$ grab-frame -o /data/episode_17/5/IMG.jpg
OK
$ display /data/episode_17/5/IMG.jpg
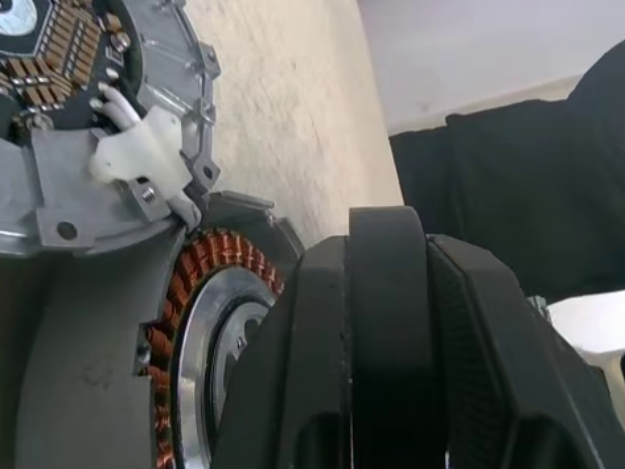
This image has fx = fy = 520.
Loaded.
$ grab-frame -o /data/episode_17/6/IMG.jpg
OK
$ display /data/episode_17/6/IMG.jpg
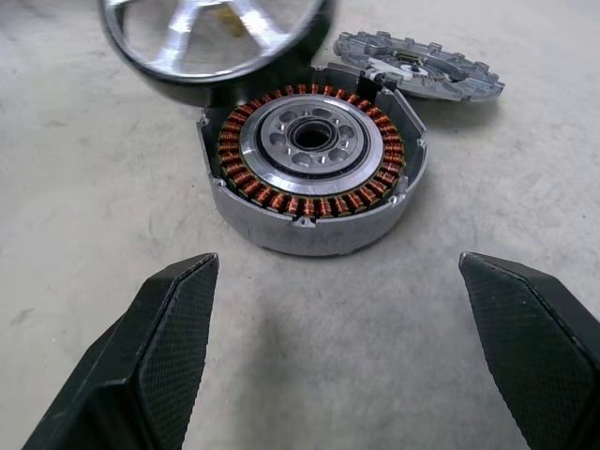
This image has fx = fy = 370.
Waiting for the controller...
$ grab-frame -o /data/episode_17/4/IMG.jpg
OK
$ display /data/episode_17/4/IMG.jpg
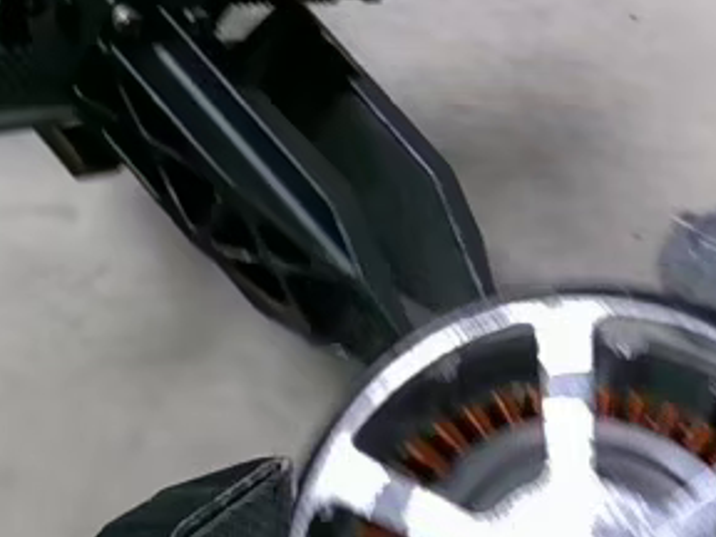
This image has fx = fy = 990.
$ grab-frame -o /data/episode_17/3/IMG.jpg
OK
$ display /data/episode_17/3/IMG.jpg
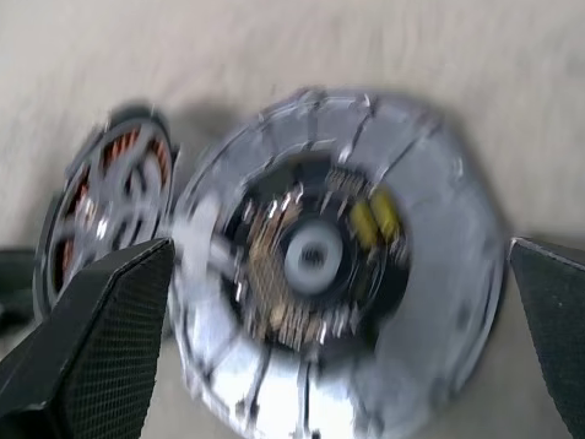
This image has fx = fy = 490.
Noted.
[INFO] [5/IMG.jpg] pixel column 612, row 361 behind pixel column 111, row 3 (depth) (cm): 10
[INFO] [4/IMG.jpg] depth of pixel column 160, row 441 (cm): 19
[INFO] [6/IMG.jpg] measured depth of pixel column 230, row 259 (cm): 14
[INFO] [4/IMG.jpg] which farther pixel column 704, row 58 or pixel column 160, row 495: pixel column 704, row 58
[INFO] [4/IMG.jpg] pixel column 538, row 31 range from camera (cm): 29
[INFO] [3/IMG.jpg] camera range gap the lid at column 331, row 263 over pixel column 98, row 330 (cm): 6
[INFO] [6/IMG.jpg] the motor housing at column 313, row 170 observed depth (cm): 14
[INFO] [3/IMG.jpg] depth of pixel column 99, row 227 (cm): 18
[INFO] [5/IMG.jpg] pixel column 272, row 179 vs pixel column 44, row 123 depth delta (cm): 12
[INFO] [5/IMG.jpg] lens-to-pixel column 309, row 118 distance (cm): 28
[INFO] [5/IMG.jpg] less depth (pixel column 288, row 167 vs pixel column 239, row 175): pixel column 239, row 175
